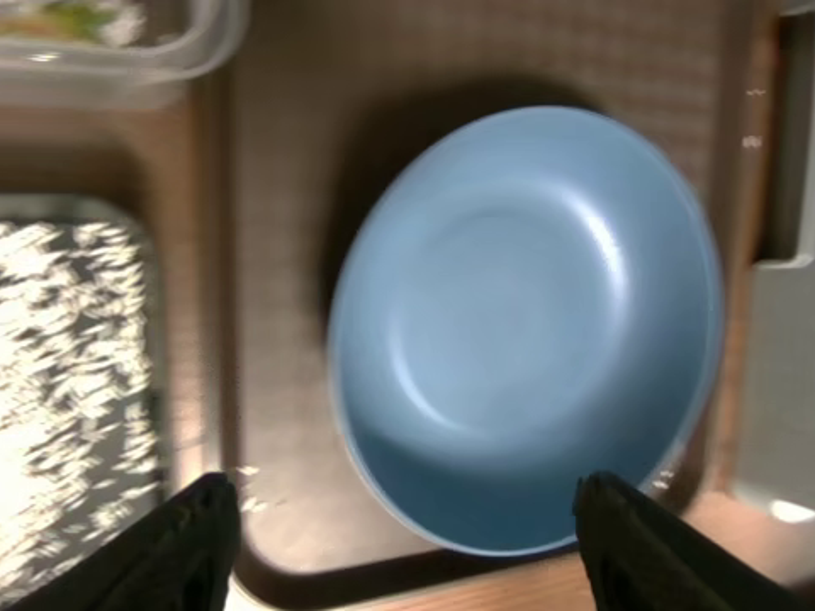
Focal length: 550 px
The Euclidean distance from the gripper fingertips to the blue plate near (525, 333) is 21 cm.
